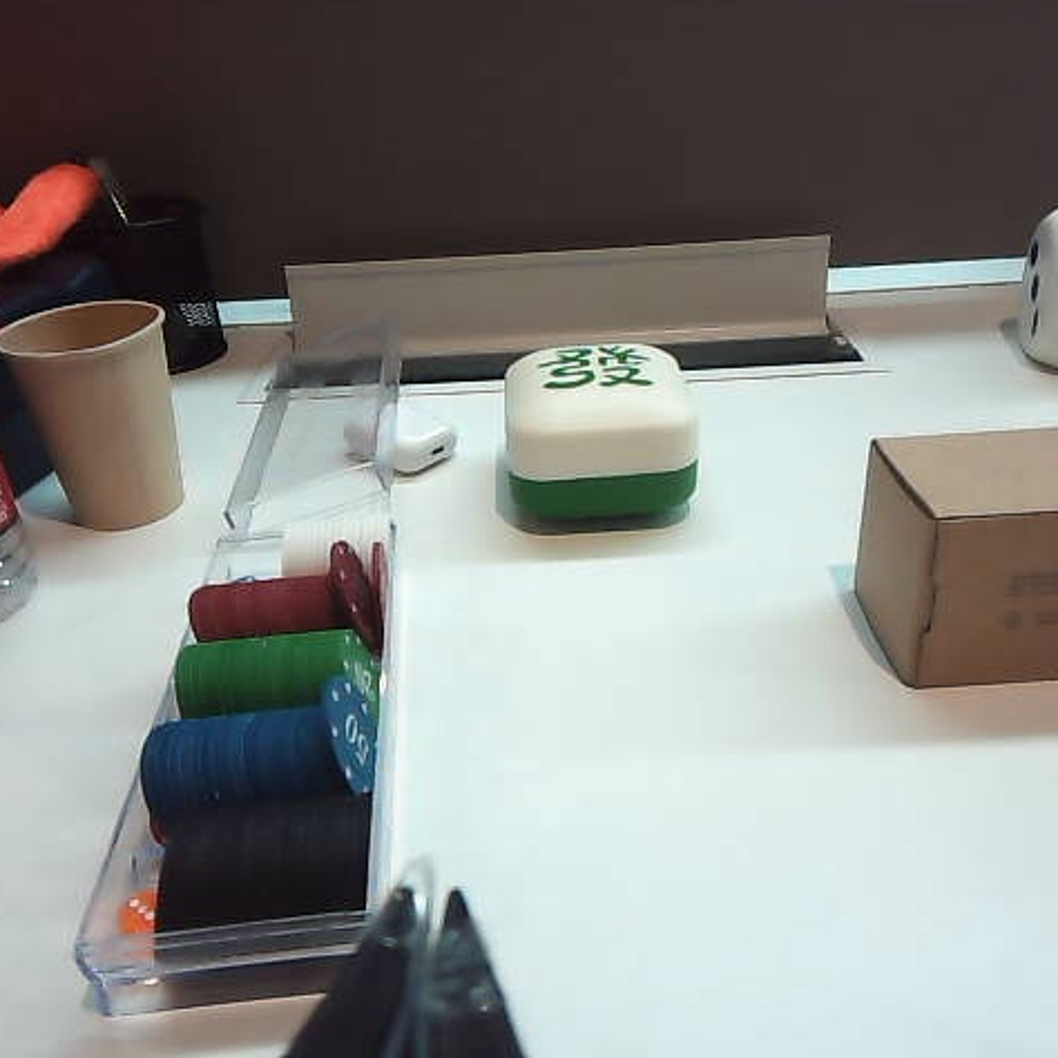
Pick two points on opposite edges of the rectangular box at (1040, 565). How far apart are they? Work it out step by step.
True size ≈ 9.0 cm
Edge pixels: (1032, 428), (1047, 678)
Apparent size = √((1047 - 1032)² + (678 - 428)²) = 250 px
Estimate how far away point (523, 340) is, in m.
0.70
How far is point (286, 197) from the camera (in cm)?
69.8
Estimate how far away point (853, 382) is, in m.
0.59
